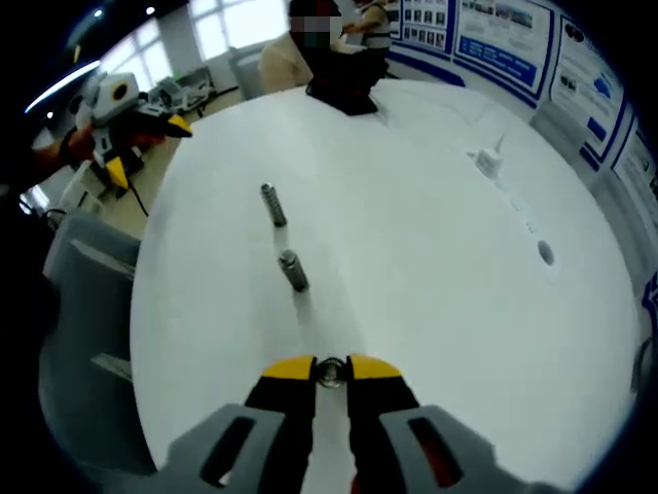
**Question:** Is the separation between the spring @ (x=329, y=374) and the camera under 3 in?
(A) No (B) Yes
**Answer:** (A) No

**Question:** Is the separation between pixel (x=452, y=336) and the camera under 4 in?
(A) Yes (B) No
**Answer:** (B) No

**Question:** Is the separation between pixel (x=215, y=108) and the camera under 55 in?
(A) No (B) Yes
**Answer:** (A) No

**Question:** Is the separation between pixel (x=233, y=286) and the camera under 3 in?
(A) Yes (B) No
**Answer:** (B) No

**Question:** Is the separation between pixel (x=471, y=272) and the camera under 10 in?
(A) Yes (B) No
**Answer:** (A) Yes

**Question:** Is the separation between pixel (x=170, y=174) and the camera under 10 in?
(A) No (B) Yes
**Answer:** (A) No

